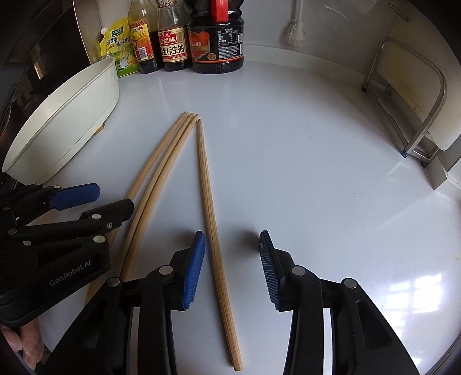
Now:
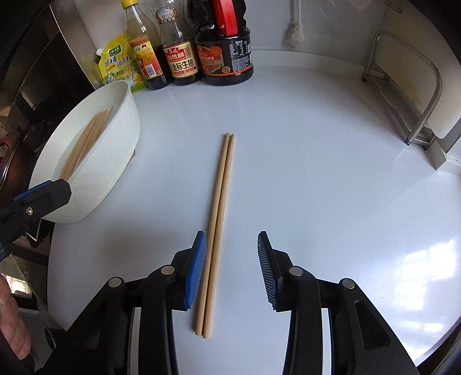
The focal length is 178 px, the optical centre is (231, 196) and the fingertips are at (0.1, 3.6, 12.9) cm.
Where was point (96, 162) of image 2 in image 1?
[60, 125]
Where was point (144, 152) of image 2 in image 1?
[113, 127]
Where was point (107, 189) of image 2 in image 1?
[67, 156]
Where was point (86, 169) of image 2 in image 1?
[48, 130]
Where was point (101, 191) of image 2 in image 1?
[61, 157]
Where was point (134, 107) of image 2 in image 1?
[114, 82]
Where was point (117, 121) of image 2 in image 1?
[89, 88]
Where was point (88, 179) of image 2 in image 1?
[50, 141]
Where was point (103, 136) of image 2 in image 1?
[70, 100]
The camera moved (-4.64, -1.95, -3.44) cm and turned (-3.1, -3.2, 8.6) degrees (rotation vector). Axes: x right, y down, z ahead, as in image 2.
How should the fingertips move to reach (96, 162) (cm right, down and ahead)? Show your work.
In image 1: (60, 125)
Lens distortion: too large to triangulate
Depth ≈ 16.2 cm
Right of the camera ≈ -15.9 cm
Down from the camera ≈ -4.0 cm
From the fingertips = (right, down, depth) - fingertips = (-15.9, -4.0, 16.2) - (0.1, 3.6, 12.9) = (-16.0, -7.6, 3.3) cm
Is that point where the fingertips would close? no
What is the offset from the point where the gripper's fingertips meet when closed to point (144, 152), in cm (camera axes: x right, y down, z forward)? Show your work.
In image 1: (113, 127)
Lens distortion: too large to triangulate
Depth ≈ 24.1 cm
Right of the camera ≈ -13.2 cm
Down from the camera ≈ -6.6 cm
From the fingertips = (right, down, depth) - fingertips = (-13.2, -6.6, 24.1) - (0.1, 3.6, 12.9) = (-13.3, -10.2, 11.2) cm
Is that point where the fingertips would close? no
